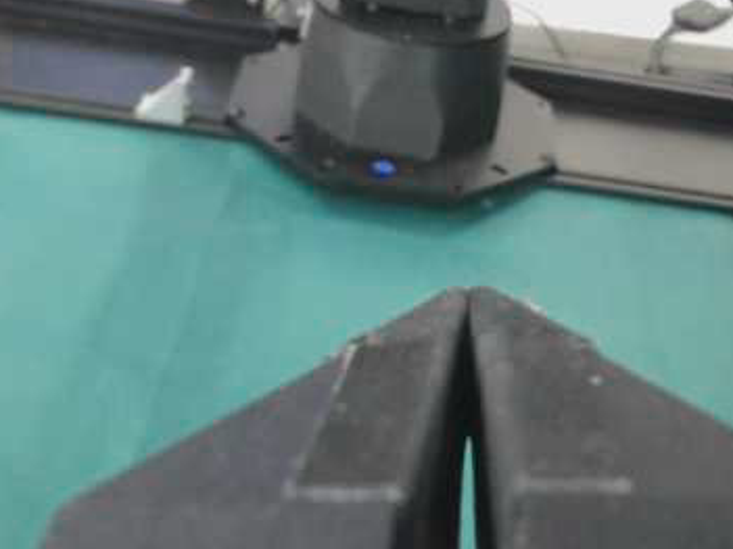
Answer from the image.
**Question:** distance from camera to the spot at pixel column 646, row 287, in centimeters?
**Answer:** 67.9 centimeters

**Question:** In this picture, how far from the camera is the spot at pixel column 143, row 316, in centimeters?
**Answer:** 60.9 centimeters

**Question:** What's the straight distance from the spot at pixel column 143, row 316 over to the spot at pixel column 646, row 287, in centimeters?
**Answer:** 25.0 centimeters

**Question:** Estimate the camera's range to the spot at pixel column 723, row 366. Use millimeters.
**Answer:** 625 millimeters

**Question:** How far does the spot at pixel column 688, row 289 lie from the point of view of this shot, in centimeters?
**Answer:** 68.3 centimeters

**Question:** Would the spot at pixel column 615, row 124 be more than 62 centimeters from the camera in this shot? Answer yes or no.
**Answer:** yes

